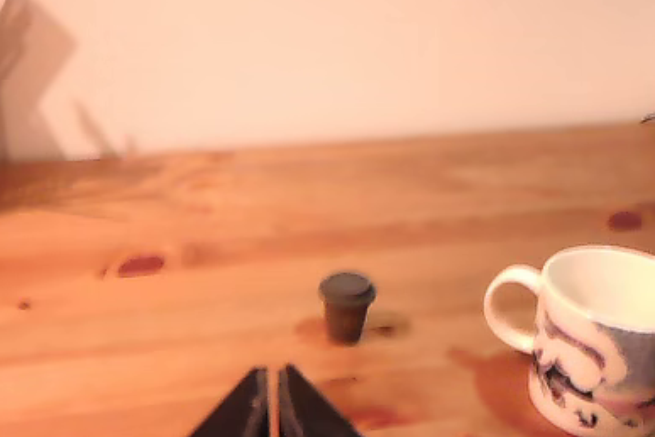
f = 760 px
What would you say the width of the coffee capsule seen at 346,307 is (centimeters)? Looks like 3.1 cm.
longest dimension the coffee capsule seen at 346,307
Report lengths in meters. Best guess, 0.046 m.
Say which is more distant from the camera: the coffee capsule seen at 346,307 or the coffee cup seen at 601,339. The coffee capsule, I'd say.
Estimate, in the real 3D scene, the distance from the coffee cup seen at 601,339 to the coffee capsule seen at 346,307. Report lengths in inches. 5.7 in or so.
